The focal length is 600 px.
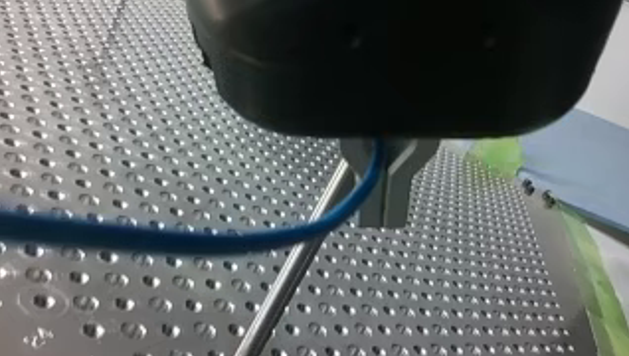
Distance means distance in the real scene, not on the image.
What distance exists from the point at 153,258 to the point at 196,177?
101 millimetres

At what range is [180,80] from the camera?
500 mm

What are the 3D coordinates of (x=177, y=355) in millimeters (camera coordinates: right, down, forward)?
(-50, 64, 220)

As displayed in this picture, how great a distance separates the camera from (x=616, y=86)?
51.09 inches

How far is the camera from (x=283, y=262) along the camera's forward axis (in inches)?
12.21

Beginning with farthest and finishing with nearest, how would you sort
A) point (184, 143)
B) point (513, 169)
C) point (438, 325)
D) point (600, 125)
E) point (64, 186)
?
point (600, 125) > point (513, 169) > point (184, 143) > point (438, 325) > point (64, 186)

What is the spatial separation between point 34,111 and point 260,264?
15.3 cm

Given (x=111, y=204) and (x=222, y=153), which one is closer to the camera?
(x=111, y=204)

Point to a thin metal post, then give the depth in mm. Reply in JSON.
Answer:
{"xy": [283, 285], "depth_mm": 198}

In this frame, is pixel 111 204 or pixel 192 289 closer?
pixel 192 289

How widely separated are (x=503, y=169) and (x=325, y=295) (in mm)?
566

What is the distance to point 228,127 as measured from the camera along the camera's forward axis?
453mm

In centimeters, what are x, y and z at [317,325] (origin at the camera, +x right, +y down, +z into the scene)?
(0.1, 6.7, 27.4)

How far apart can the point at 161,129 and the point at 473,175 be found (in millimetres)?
409

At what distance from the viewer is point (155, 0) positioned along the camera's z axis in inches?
28.36

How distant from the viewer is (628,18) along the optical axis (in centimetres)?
125.7

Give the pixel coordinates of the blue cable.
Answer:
(111, 238)

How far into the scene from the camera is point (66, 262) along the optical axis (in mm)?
235

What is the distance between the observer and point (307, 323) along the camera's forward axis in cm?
27.1
